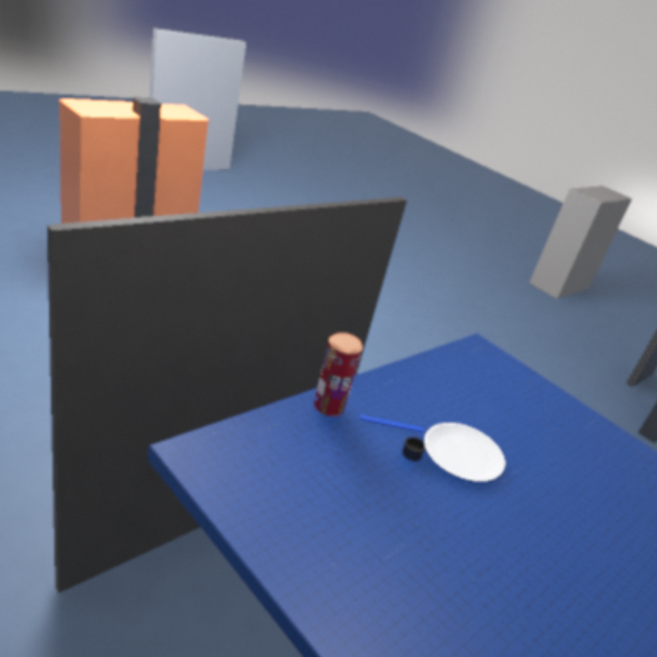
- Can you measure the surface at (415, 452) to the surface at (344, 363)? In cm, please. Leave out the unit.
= 18
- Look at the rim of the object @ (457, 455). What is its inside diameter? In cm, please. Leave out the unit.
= 13
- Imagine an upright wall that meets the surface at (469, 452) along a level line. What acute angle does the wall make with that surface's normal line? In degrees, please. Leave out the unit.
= 0
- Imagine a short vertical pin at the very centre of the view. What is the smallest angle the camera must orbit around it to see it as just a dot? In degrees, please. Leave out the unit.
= 60
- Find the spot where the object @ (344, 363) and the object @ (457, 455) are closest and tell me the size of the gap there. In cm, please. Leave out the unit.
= 14
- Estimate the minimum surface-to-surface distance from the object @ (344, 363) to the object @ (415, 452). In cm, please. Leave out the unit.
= 12
